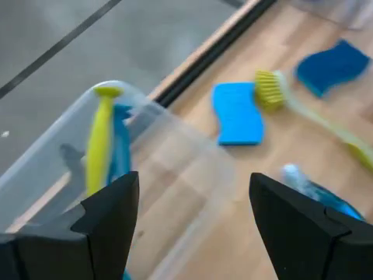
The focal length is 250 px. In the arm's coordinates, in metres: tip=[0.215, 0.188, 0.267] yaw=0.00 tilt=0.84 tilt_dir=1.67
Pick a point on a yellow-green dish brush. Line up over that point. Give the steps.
Yellow-green dish brush: at (100, 133)
Spot straight below the gripper: (206, 248)
Error right in the picture ≈ -0.096 m
Error up in the picture ≈ 0.091 m
Picture right, in the arm's axes = (cos(yaw), sin(yaw)) = (cos(0.00), sin(0.00)) = (1.000, 0.000)
Picture up, in the arm's axes = (-sin(yaw), cos(yaw)) = (0.000, 1.000)
Move = error right * picture right + error up * picture up = -0.096 * (1.000, 0.000) + 0.091 * (0.000, 1.000) = (-0.096, 0.091) m
Target = tip + move = (0.215, 0.188) + (-0.096, 0.091) = (0.119, 0.279) m
Length of the move = sqrt((-0.096)^2 + 0.091^2) = 0.132 m
Lined up to begin with (within 0.02 m)? 0.132 >= 0.02, so no
